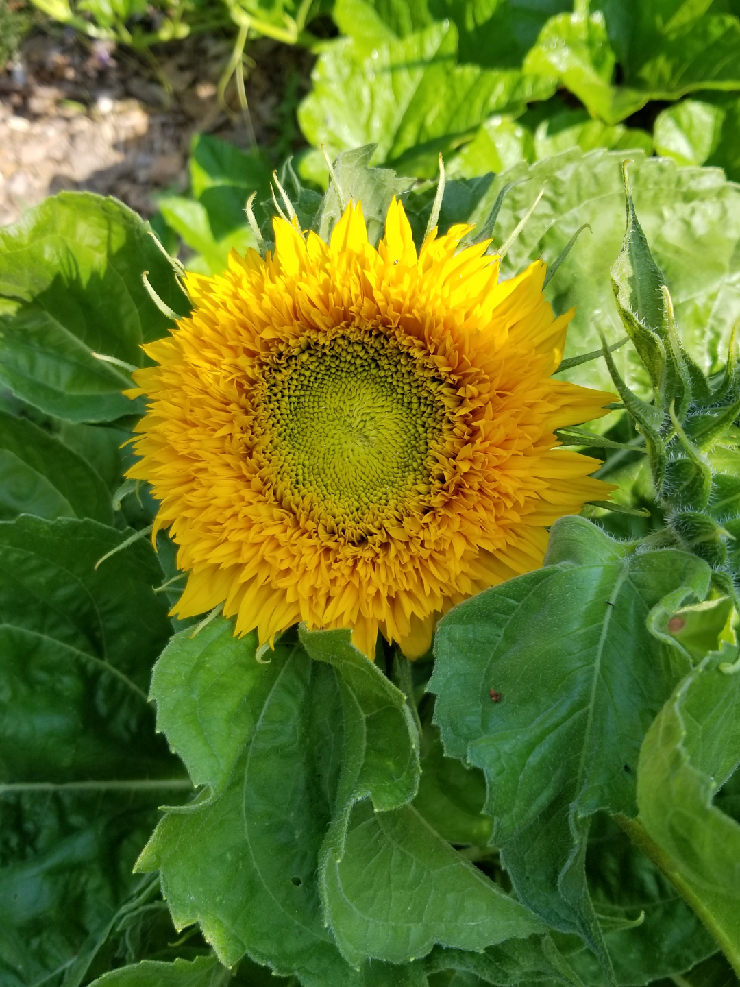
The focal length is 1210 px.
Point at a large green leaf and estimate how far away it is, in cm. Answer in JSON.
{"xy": [560, 702], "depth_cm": 33.1}
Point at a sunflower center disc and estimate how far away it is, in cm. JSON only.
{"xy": [352, 424], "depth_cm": 38.1}
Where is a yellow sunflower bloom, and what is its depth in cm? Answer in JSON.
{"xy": [361, 430], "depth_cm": 37.9}
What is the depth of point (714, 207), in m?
0.426
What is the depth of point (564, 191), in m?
0.421
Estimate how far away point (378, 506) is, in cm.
37.5
